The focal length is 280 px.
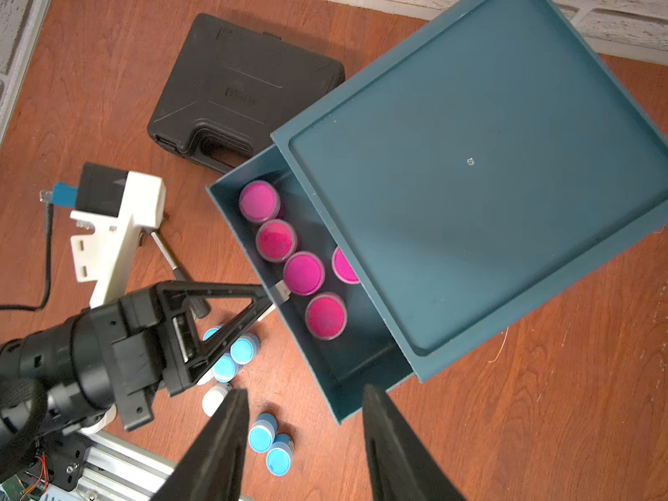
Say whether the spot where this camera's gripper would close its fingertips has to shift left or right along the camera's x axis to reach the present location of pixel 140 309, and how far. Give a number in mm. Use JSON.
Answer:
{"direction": "left", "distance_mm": 117}

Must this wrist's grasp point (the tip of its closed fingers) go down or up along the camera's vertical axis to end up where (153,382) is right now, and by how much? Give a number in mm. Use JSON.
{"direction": "down", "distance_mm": 27}

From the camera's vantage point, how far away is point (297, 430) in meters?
0.40

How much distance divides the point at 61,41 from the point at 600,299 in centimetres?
91.7

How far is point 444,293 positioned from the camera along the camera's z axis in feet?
0.62

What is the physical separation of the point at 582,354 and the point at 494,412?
0.441 ft

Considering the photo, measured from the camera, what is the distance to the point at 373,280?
0.19 meters

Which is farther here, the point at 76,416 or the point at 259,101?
the point at 259,101

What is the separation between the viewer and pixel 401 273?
0.625 ft

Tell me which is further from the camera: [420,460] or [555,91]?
[555,91]

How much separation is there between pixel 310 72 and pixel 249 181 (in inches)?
7.15

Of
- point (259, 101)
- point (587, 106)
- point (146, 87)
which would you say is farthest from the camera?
point (146, 87)

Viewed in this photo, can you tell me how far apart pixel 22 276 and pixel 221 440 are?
1.951 feet

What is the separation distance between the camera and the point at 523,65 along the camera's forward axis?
7.87 inches

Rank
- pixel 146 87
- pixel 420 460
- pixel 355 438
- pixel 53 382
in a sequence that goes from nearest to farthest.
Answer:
pixel 420 460 → pixel 53 382 → pixel 355 438 → pixel 146 87

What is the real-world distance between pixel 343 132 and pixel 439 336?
0.14m

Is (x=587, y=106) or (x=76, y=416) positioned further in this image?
(x=587, y=106)

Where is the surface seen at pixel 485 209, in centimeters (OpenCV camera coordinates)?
(9.8, -2.5, 19.3)

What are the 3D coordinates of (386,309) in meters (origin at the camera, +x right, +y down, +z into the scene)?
(0.033, 0.035, 0.187)

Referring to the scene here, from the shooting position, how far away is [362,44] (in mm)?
432

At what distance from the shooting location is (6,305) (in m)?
0.40

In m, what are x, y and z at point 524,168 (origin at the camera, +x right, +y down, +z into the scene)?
(0.123, -0.050, 0.194)

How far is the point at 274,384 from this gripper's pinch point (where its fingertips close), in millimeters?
340

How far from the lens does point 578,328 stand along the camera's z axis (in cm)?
40.2

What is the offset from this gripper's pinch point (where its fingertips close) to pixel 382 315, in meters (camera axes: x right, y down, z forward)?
(0.038, -0.011, 0.091)

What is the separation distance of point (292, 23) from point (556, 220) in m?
0.45

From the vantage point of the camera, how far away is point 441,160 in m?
0.20
